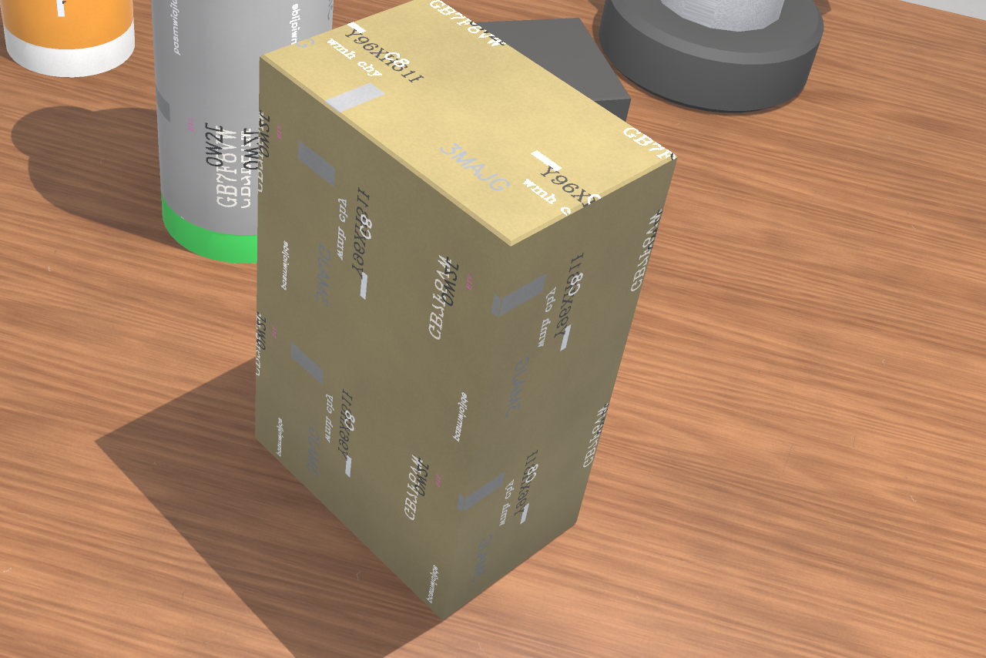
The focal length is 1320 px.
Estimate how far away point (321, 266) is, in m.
0.39
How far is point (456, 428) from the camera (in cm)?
36.9
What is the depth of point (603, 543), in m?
0.46
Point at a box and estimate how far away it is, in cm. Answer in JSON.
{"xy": [443, 287], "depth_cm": 34.5}
